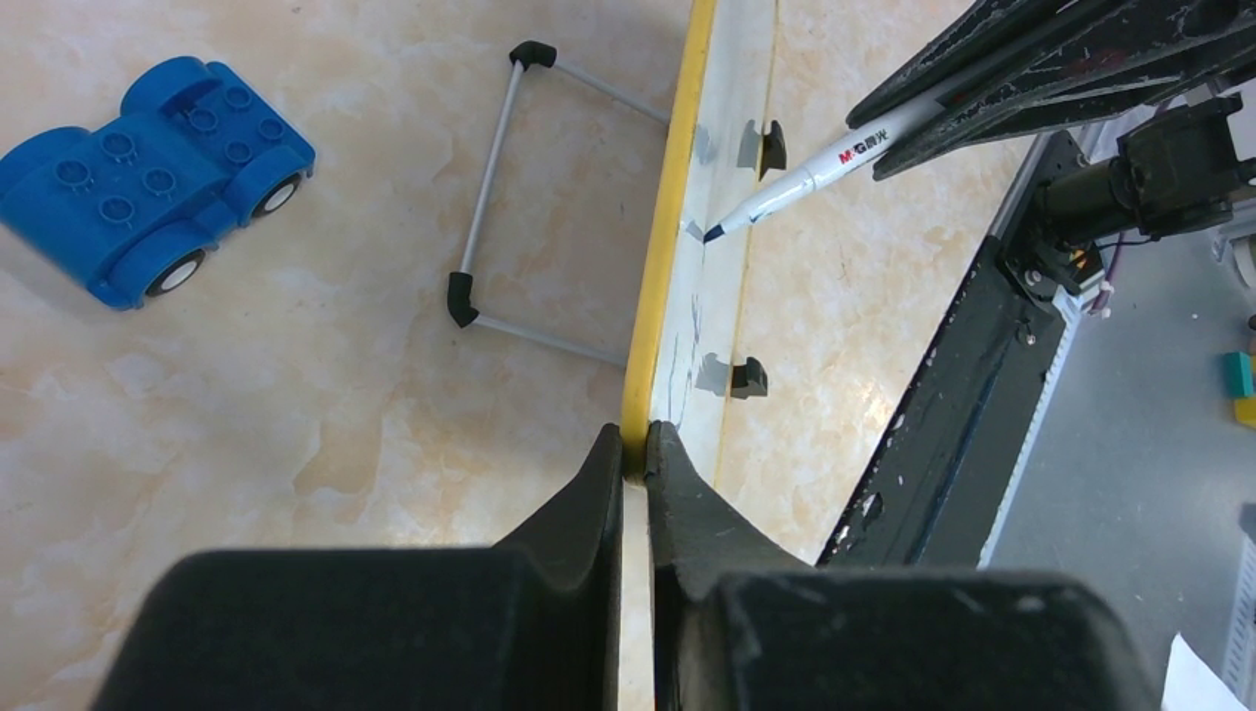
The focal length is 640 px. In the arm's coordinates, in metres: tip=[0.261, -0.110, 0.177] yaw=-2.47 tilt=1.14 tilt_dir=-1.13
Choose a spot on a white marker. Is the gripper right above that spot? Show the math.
White marker: at (865, 144)
Spot straight below the gripper: (474, 466)
Error right in the picture: about 0.066 m
Error up in the picture: about 0.086 m
Picture right, in the arm's axes = (cos(yaw), sin(yaw)) = (cos(-2.47), sin(-2.47)) = (-0.783, -0.622)
Picture up, in the arm's axes = (-sin(yaw), cos(yaw)) = (0.622, -0.783)
Move = error right * picture right + error up * picture up = 0.066 * (-0.783, -0.622) + 0.086 * (0.622, -0.783) = (0.002, -0.108) m
Target = tip + move = (0.261, -0.110) + (0.002, -0.108) = (0.263, -0.218) m
Distance to move = sqrt(0.002^2 + (-0.108)^2) = 0.108 m
Lined up (within 0.02 m)? 0.108 >= 0.02, so no
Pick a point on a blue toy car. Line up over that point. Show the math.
Blue toy car: at (123, 196)
Spot straight below the gripper: (474, 466)
Error right in the picture: about -0.133 m
Error up in the picture: about 0.084 m
Picture right, in the arm's axes = (cos(yaw), sin(yaw)) = (cos(-2.47), sin(-2.47)) = (-0.783, -0.622)
Picture up, in the arm's axes = (-sin(yaw), cos(yaw)) = (0.622, -0.783)
Move = error right * picture right + error up * picture up = -0.133 * (-0.783, -0.622) + 0.084 * (0.622, -0.783) = (0.156, 0.017) m
Target = tip + move = (0.261, -0.110) + (0.156, 0.017) = (0.417, -0.093) m
Distance to move = sqrt(0.156^2 + 0.017^2) = 0.157 m
Lined up before the move (within 0.02 m)? 0.157 >= 0.02, so no
